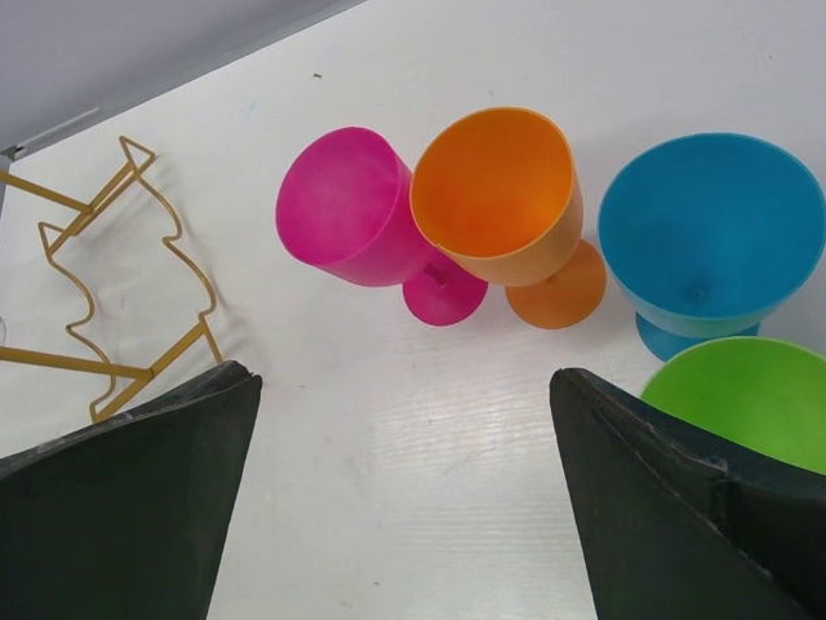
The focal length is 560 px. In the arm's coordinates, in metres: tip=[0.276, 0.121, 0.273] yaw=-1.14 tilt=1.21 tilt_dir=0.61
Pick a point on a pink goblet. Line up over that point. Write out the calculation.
Pink goblet: at (345, 222)
Where the gripper would land: (574, 440)
Gap right in the picture ≈ -0.115 m
Gap up in the picture ≈ 0.133 m
Picture right, in the arm's axes = (cos(yaw), sin(yaw)) = (cos(-1.14), sin(-1.14)) = (0.418, -0.909)
Picture up, in the arm's axes = (-sin(yaw), cos(yaw)) = (0.909, 0.418)
Move = gap right × picture right + gap up × picture up = -0.115 × (0.418, -0.909) + 0.133 × (0.909, 0.418) = (0.073, 0.160) m
Target = tip + move = (0.276, 0.121) + (0.073, 0.160) = (0.349, 0.281) m
Distance to move = √(0.073² + 0.160²) = 0.176 m
Lined up already (within 0.02 m)? 0.176 ≥ 0.02, so no
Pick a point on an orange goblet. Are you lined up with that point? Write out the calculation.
Orange goblet: at (497, 199)
Where the gripper would land: (574, 440)
Gap right in the picture ≈ -0.016 m
Gap up in the picture ≈ 0.134 m
Picture right, in the arm's axes = (cos(yaw), sin(yaw)) = (cos(-1.14), sin(-1.14)) = (0.418, -0.909)
Picture up, in the arm's axes = (-sin(yaw), cos(yaw)) = (0.909, 0.418)
Move = gap right × picture right + gap up × picture up = -0.016 × (0.418, -0.909) + 0.134 × (0.909, 0.418) = (0.115, 0.071) m
Target = tip + move = (0.276, 0.121) + (0.115, 0.071) = (0.391, 0.192) m
Distance to move = √(0.115² + 0.071²) = 0.135 m
Lined up (within 0.02 m)? 0.135 ≥ 0.02, so no
